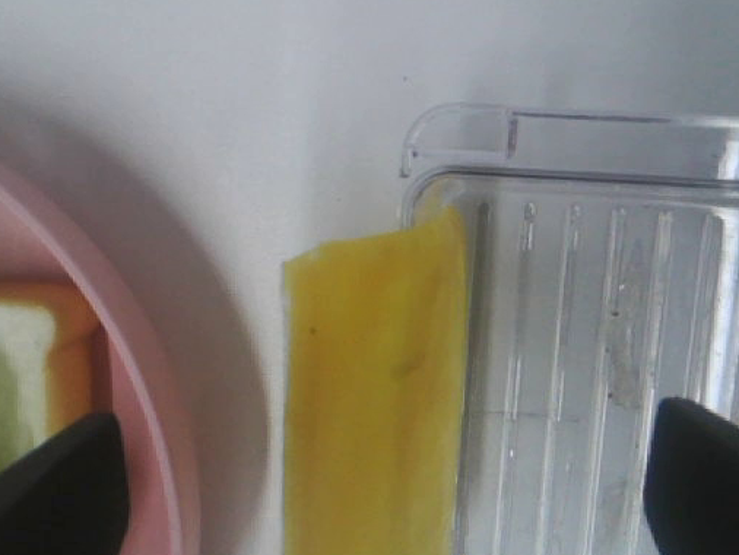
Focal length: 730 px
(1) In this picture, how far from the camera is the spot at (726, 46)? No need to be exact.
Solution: 7 inches.
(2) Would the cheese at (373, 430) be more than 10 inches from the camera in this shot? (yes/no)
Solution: No.
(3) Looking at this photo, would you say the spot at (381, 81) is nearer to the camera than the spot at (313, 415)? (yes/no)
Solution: No.
